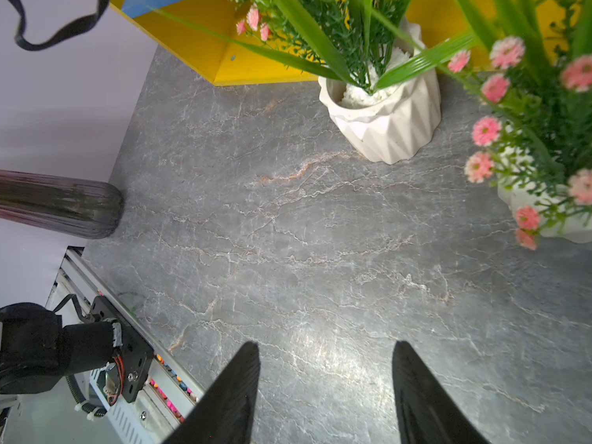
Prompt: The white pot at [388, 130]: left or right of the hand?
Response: That's right.

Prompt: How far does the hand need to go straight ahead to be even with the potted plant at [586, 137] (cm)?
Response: Looks like 3.8 cm.

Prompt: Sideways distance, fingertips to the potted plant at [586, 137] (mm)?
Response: About 98 mm right.

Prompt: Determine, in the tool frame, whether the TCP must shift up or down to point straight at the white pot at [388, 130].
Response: Shift up.

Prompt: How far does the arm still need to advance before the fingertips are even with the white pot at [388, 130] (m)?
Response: Approx. 0.146 m.

